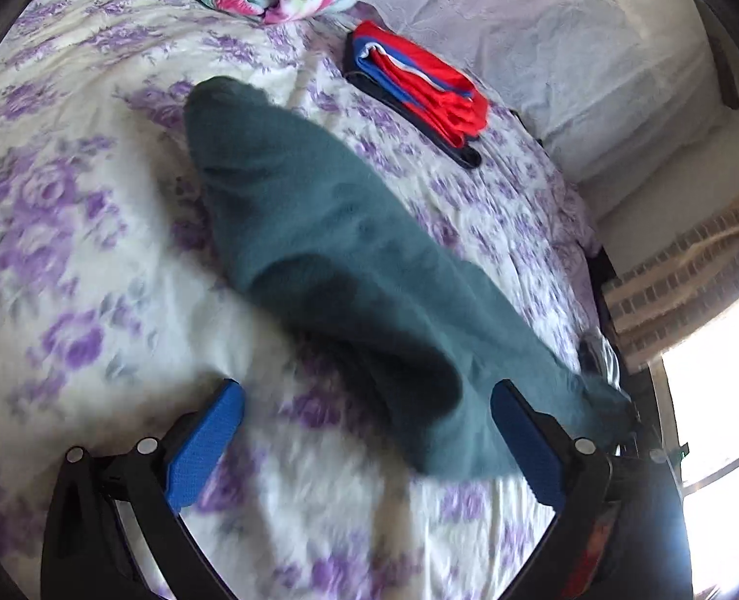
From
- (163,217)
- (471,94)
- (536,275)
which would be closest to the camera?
(163,217)

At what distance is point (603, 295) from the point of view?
27.04 inches

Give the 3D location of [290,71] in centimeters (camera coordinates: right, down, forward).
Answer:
(-7.0, -20.5, 20.4)

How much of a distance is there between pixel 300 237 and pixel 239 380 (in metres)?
0.057

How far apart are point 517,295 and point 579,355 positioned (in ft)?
1.061

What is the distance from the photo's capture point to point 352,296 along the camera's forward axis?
115 millimetres

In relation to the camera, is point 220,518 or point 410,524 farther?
point 410,524

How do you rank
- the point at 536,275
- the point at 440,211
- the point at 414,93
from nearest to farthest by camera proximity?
the point at 440,211
the point at 414,93
the point at 536,275

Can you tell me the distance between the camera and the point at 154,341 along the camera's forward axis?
3.13 inches

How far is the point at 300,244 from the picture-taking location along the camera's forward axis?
4.31 inches

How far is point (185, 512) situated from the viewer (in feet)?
0.204

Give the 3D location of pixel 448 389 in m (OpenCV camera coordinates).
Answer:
(0.033, 0.038, 0.120)

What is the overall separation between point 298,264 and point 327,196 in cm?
3.0

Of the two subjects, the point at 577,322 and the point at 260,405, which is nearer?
the point at 260,405

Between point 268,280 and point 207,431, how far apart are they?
0.059 m

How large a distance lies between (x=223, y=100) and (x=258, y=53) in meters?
0.150

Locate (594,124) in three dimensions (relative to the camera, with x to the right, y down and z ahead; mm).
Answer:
(621, -481, 542)

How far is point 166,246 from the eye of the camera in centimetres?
9.3

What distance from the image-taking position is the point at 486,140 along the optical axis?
54.4 centimetres

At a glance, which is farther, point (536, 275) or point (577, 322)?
point (577, 322)

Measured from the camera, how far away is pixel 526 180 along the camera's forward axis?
637 millimetres

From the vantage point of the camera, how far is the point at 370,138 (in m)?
0.245

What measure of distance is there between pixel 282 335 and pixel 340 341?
1.05 inches
